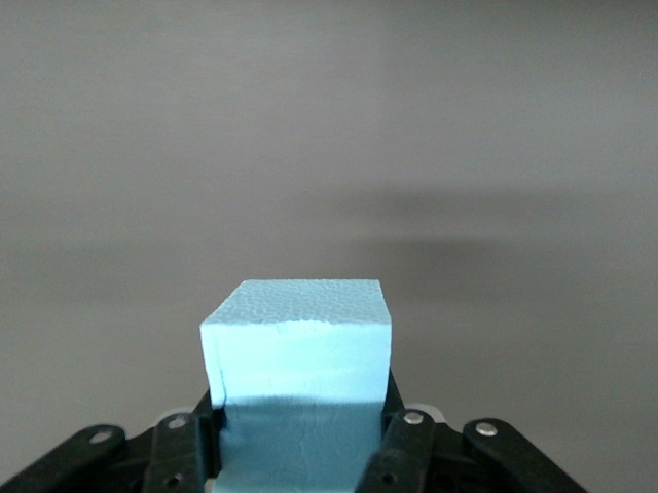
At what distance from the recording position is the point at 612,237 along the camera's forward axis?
0.44m

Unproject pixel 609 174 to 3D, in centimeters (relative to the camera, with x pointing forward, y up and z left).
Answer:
(41.5, 8.1, -29.1)

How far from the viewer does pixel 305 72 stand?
0.39 m

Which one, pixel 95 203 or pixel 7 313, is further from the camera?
pixel 7 313

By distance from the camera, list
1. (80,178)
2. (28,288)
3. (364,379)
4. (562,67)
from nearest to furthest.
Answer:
(364,379)
(562,67)
(80,178)
(28,288)

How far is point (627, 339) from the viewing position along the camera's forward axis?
476 mm

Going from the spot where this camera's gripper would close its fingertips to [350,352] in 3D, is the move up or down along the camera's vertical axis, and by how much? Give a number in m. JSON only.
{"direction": "up", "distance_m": 0.030}

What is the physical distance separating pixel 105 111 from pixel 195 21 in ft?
0.43

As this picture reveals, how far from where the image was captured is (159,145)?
1.362 feet

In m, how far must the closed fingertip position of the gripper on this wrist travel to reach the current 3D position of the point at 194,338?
0.36

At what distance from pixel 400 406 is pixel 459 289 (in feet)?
1.17

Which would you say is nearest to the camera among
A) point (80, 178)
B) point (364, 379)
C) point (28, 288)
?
point (364, 379)

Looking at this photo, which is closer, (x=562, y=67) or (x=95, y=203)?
(x=562, y=67)

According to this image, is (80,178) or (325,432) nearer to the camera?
(325,432)

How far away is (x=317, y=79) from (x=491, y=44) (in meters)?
0.17

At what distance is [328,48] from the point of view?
0.38 m

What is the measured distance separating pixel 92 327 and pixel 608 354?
24.94 inches

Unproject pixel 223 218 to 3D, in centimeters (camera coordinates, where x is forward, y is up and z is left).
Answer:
(43.9, 3.6, 12.0)

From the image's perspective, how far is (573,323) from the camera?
470 millimetres

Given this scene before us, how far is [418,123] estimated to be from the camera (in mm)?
403

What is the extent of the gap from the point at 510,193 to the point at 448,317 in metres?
0.16

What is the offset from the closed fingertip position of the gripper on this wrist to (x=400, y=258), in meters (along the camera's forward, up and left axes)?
(0.285, 0.054, -0.087)

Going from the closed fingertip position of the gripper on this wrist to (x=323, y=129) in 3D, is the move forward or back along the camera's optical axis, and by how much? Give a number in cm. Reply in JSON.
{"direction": "forward", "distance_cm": 24.3}

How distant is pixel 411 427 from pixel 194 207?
1.247 ft

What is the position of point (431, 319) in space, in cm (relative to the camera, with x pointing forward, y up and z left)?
(47.2, -8.2, -11.8)

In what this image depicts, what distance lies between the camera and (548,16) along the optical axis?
0.37 m

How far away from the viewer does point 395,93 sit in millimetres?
395
